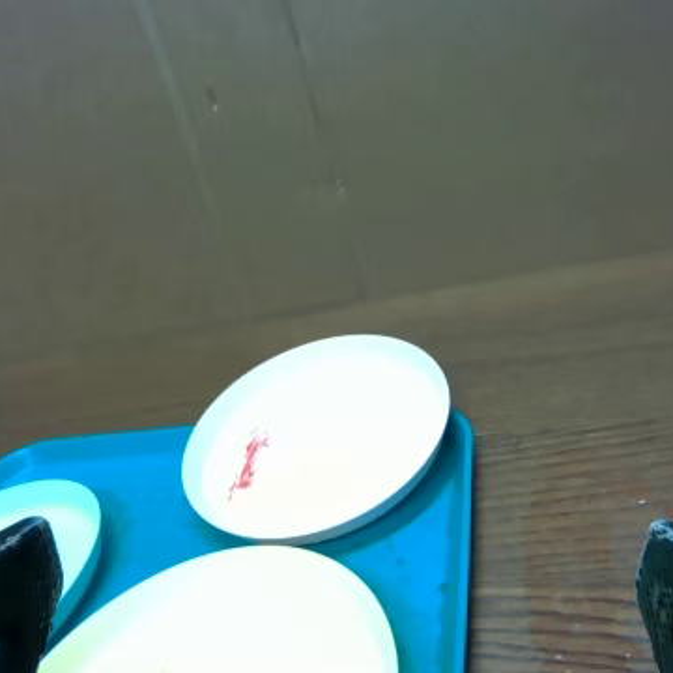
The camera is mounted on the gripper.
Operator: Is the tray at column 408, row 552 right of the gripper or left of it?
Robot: right
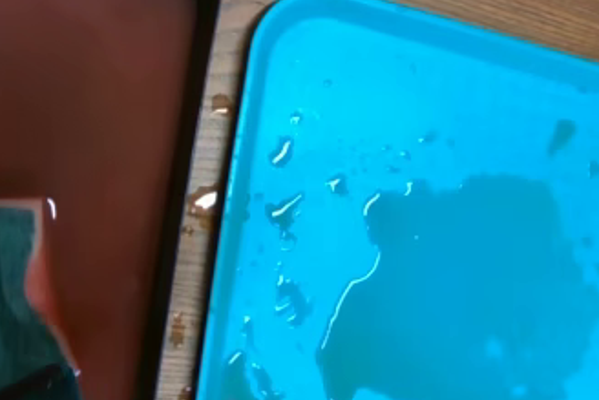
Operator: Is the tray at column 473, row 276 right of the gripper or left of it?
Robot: right
